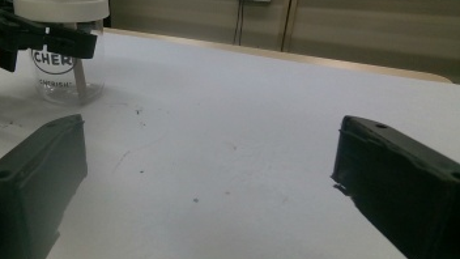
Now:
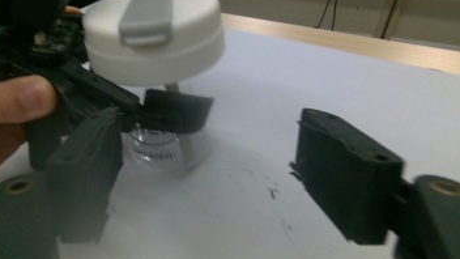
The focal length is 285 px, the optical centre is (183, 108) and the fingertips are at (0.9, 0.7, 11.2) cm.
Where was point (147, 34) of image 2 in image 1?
out of view
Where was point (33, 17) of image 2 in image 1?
out of view
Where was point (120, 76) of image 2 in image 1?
[35, 13]
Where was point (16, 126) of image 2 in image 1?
out of view
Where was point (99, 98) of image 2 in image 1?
[19, 22]
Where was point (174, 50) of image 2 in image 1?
[72, 0]
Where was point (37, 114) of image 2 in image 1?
out of view
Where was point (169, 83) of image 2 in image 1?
[67, 22]
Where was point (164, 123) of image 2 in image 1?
[62, 45]
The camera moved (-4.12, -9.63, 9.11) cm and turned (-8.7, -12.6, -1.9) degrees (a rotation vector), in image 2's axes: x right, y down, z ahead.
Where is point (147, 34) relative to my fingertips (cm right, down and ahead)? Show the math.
Same point in image 1: out of view, so can't triangulate
Depth by eye ≈ 13.2 cm
Right of the camera = (x - centre x) * depth / focal length = (147 - 183) * 13.2 / 285 = -1.7 cm
Down from the camera = (y - centre y) * depth / focal length = (34 - 108) * 13.2 / 285 = -3.4 cm
From the fingertips = (right, down, depth) - fingertips = (-1.7, -3.4, 13.2) - (0.9, 0.7, 11.2) = (-2.6, -4.1, 2.0) cm
Between the fingers? no
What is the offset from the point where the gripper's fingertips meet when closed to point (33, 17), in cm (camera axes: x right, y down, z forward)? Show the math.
Same point in image 1: out of view, so can't triangulate
Depth by eye ≈ 14.2 cm
Right of the camera = (x - centre x) * depth / focal length = (33 - 183) * 14.2 / 285 = -7.5 cm
Down from the camera = (y - centre y) * depth / focal length = (17 - 108) * 14.2 / 285 = -4.5 cm
From the fingertips = (right, down, depth) - fingertips = (-7.5, -4.5, 14.2) - (0.9, 0.7, 11.2) = (-8.4, -5.2, 3.0) cm
Between the fingers? no
